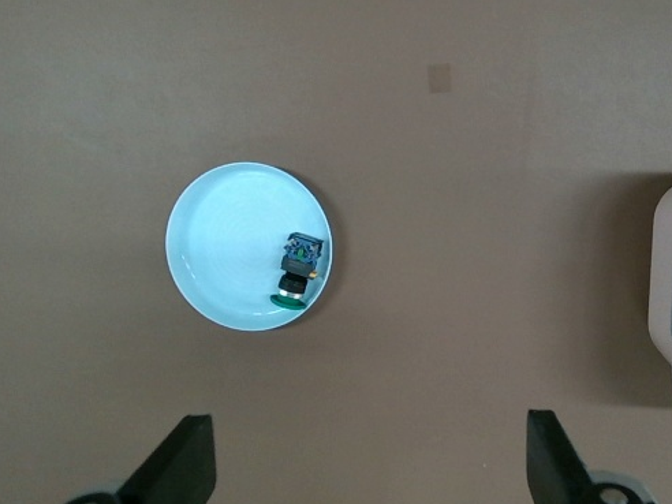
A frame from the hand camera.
The light blue plate measures 7.2 inches across.
The estimated depth of the light blue plate from the camera is 23.1 inches.
